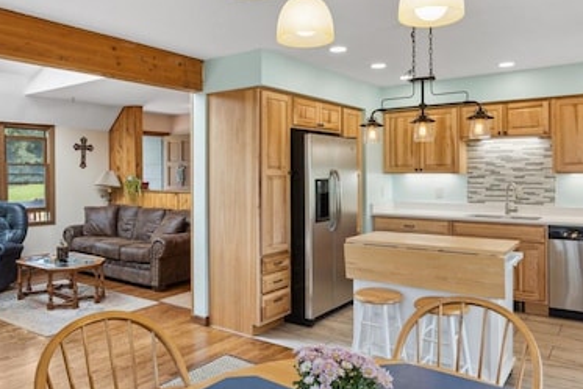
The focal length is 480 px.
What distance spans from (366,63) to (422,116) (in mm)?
1316

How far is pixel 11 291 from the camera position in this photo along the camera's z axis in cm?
593

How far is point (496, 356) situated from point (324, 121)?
2.88 m

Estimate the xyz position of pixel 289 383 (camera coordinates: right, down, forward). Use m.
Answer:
(0.00, 0.60, 1.52)

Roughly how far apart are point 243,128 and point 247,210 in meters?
0.73

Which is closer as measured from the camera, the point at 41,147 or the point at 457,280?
the point at 457,280

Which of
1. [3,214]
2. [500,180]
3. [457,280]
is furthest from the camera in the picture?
[3,214]

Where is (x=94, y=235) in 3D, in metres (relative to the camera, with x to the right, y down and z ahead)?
(-2.97, 0.62, 7.28)

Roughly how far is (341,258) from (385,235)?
4.30ft

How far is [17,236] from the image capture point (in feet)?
20.6

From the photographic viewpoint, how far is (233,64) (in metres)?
4.34

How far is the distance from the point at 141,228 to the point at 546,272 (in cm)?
521

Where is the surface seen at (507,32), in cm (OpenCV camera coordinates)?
(167, -125, 368)

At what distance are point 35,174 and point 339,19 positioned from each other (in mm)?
6027

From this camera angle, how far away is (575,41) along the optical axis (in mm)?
3935

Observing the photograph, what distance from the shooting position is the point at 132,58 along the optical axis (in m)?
3.95

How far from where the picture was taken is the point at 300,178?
179 inches

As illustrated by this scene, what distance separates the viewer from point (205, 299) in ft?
15.1

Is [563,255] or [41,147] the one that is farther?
[41,147]

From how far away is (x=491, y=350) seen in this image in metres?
3.07

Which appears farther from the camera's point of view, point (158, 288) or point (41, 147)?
point (41, 147)

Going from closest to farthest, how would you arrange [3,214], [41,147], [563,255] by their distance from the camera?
[563,255], [3,214], [41,147]

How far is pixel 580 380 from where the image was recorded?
10.6ft
